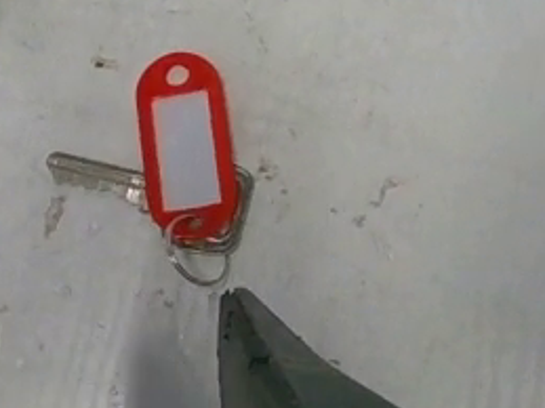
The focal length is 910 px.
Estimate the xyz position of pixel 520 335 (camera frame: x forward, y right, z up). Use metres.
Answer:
(0.217, 0.055, -0.030)

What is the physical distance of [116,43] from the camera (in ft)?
0.78

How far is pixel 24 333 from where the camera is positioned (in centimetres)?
22.1

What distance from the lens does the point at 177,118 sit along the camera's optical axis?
229 millimetres

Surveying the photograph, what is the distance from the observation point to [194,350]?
21.9cm

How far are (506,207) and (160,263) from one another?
0.08m

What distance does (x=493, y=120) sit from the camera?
0.747 ft

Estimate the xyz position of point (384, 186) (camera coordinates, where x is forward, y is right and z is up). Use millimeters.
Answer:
(225, 26, 4)

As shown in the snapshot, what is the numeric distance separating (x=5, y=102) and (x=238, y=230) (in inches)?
2.80

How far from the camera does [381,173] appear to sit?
22.6 cm

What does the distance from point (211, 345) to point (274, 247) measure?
0.03m

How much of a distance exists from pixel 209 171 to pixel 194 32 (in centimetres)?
3.8

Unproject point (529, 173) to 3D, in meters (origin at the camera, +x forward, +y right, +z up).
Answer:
(0.225, 0.059, 0.007)

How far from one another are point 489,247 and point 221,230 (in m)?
0.06

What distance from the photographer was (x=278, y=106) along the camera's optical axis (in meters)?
0.23

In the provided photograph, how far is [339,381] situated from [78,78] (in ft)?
0.50

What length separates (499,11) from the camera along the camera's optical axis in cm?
23.3

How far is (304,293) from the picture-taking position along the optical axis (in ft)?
0.72
